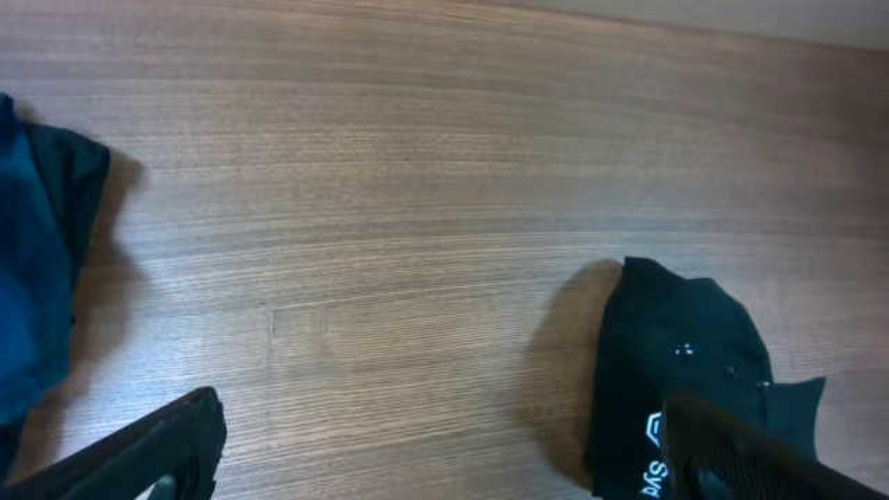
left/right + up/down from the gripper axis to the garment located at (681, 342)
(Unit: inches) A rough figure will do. 7 in to the right and 5 in down.
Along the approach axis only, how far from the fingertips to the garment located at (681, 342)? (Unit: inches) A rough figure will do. 8 in.
